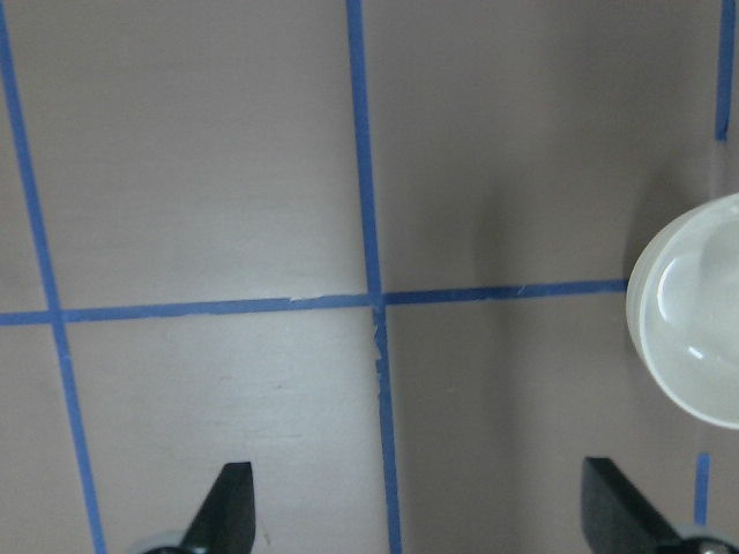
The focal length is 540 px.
Is it more than 28cm from the camera to the spot at (228, 366)? Yes or no?
Yes

Estimate the camera's range to the spot at (695, 353). I need it in centimetres.
38.0cm

Estimate the true distance between the spot at (158, 394) and the spot at (44, 109). I need it in centimetres.
21.8cm

